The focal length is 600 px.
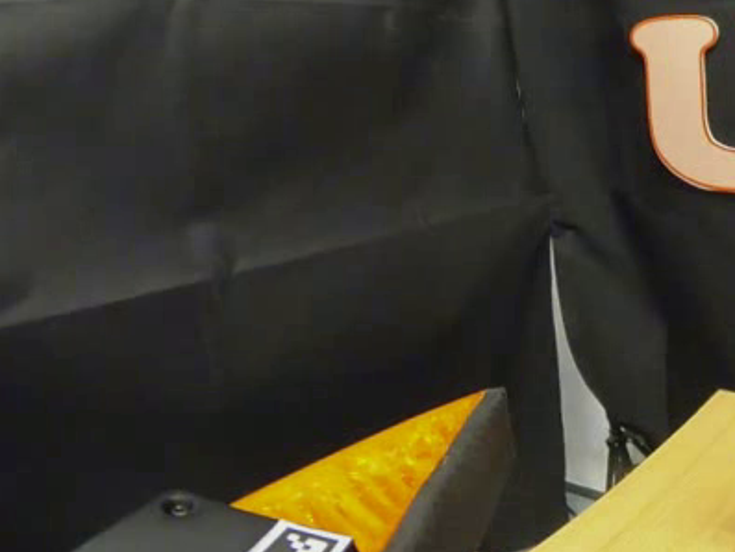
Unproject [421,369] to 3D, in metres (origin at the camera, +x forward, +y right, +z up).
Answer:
(0.995, 0.080, -0.177)

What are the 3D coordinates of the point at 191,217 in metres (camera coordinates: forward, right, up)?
(0.756, -0.235, 0.069)

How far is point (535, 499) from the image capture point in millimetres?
1271

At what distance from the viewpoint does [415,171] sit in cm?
94.5

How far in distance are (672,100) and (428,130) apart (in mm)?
406

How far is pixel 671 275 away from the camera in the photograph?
0.975m

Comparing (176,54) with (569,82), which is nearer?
(176,54)

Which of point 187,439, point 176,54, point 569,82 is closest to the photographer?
point 176,54

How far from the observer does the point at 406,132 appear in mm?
928

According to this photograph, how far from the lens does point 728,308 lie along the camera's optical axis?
0.874 meters

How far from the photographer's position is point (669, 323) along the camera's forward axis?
1.065 meters

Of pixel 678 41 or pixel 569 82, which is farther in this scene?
pixel 569 82

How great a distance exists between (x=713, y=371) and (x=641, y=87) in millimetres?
630

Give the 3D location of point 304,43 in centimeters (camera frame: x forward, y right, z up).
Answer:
(80.5, -11.3, 36.2)

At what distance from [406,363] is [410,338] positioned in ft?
0.165

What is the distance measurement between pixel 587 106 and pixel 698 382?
673mm

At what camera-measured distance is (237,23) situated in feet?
2.450

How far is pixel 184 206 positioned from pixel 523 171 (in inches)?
25.53

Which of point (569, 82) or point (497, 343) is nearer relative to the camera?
point (569, 82)

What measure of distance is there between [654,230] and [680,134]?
236 mm

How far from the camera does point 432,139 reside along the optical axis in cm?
95.8

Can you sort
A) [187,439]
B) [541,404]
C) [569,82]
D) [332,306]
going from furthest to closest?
[541,404], [569,82], [332,306], [187,439]

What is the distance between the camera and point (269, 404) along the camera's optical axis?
0.847 m
